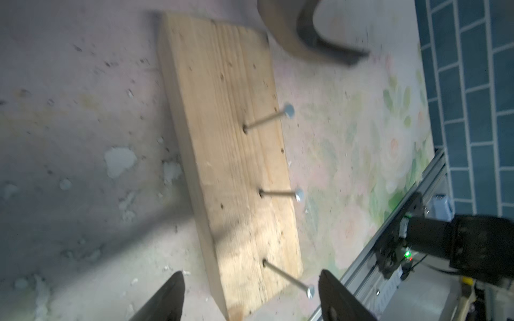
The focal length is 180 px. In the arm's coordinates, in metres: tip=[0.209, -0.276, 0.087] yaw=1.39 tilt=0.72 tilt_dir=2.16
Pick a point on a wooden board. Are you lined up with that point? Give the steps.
Wooden board: pixel (215, 57)
Where the gripper would land if lowered straight down: (222, 248)
Gap right in the image ≈ -0.006 m
Gap up in the image ≈ 0.125 m
Image right, in the arm's axes = (cos(yaw), sin(yaw)) = (cos(1.39), sin(1.39)) = (0.180, 0.984)
Image up, in the arm's axes = (-sin(yaw), cos(yaw)) = (-0.984, 0.180)
Move = gap right · image right + gap up · image up = -0.006 · (0.180, 0.984) + 0.125 · (-0.984, 0.180) = (-0.124, 0.017) m
Goal = tip + move = (0.209, -0.276) + (-0.124, 0.017) = (0.085, -0.259) m
Distance to move = √((-0.124)² + 0.017²) = 0.125 m
Lined up (within 0.02 m)? 0.125 ≥ 0.02, so no
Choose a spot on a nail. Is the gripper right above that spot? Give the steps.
Nail: pixel (263, 121)
Where the gripper would land if lowered straight down: (222, 248)
Gap right in the image ≈ 0.032 m
Gap up in the image ≈ 0.088 m
Image right, in the arm's axes = (cos(yaw), sin(yaw)) = (cos(1.39), sin(1.39)) = (0.180, 0.984)
Image up, in the arm's axes = (-sin(yaw), cos(yaw)) = (-0.984, 0.180)
Move = gap right · image right + gap up · image up = 0.032 · (0.180, 0.984) + 0.088 · (-0.984, 0.180) = (-0.081, 0.047) m
Goal = tip + move = (0.209, -0.276) + (-0.081, 0.047) = (0.128, -0.229) m
Distance to move = √((-0.081)² + 0.047²) = 0.094 m
Lined up (within 0.02 m)? 0.094 ≥ 0.02, so no
